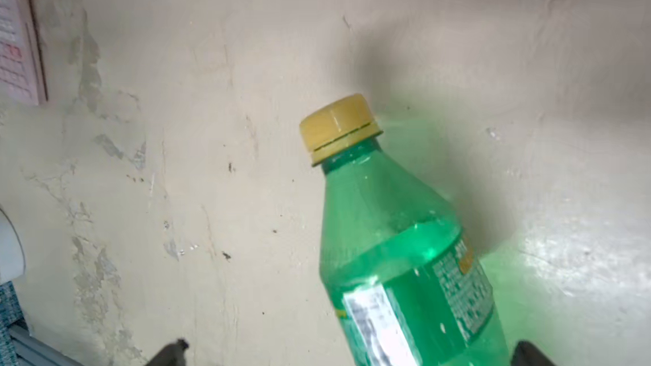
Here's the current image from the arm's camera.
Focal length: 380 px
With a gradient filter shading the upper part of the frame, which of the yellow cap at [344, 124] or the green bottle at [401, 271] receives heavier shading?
The yellow cap.
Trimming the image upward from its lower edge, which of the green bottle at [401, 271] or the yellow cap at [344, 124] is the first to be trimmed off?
The green bottle.
